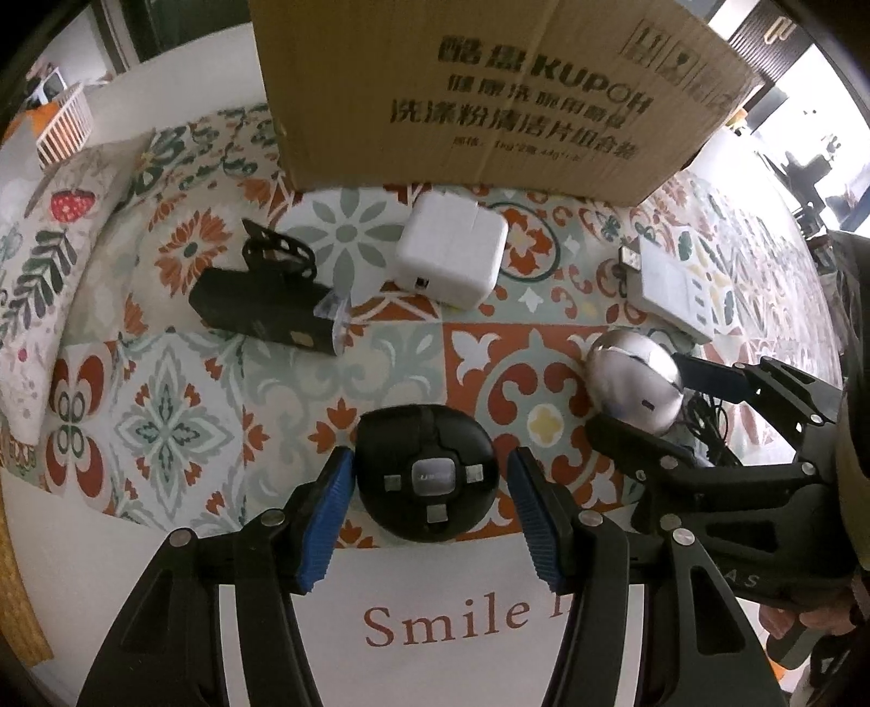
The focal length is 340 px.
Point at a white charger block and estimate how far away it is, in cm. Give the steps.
Pixel: (449, 250)
Endpoints: (402, 230), (499, 268)
Size in the image = sqrt((499 - 402)**2 + (268 - 230)**2) = 104 px
True size ~ 4.3 cm
Depth = focal length * true size / size in the image = 340 * 4.3 / 104 = 14.1 cm
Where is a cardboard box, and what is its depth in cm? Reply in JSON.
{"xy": [506, 93], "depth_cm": 10.6}
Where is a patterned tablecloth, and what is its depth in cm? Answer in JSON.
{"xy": [163, 425], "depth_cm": 12.3}
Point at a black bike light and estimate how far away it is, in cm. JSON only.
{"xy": [261, 305], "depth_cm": 11.6}
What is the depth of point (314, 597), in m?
0.119
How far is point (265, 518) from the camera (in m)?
0.075
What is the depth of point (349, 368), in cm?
14.3
